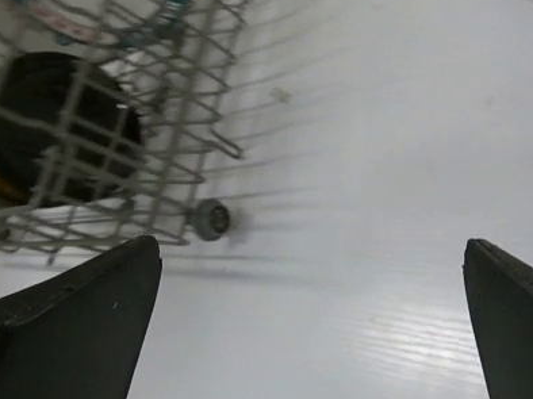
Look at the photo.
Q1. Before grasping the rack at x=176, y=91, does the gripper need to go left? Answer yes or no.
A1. Yes

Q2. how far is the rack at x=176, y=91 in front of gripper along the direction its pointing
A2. 13.2 in

